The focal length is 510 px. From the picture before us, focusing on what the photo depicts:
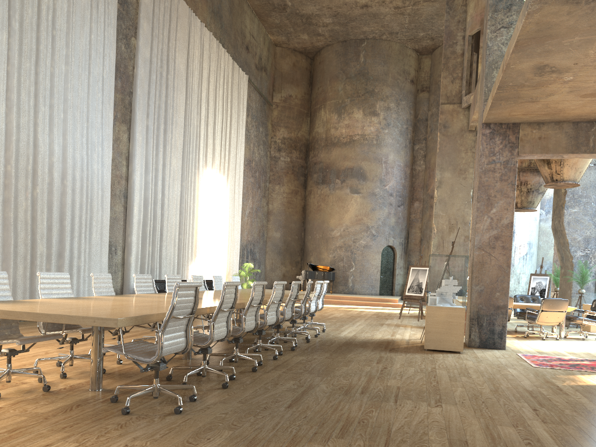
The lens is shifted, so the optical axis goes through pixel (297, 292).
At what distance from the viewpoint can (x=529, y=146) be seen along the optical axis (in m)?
8.58

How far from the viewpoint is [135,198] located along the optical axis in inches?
495

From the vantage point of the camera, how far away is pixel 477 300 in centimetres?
884

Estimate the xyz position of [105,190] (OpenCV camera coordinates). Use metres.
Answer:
(-4.28, -2.29, 11.39)

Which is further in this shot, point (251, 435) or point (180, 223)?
point (180, 223)

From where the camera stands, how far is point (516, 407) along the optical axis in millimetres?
4714

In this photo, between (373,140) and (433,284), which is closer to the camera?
(373,140)

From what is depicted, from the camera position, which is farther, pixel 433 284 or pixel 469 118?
pixel 433 284

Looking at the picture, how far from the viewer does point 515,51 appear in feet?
19.6

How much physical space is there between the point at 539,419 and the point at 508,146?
581cm

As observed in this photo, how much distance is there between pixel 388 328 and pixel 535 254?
1398cm

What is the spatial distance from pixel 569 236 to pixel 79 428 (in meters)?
14.4

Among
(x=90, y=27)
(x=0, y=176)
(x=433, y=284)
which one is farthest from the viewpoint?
(x=433, y=284)

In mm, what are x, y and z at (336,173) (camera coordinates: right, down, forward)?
(1737, -5336, 22949)

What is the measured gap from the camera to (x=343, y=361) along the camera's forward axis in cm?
676

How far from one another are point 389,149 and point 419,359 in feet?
56.6

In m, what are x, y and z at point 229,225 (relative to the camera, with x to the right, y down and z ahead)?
(-2.53, -2.46, 18.76)

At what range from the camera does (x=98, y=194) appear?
439 inches

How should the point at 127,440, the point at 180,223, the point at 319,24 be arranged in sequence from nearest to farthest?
the point at 127,440 < the point at 180,223 < the point at 319,24

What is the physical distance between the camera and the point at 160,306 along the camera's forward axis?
481 centimetres

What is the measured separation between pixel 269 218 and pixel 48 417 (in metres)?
20.6

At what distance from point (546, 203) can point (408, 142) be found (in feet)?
21.9

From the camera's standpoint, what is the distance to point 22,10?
29.1ft
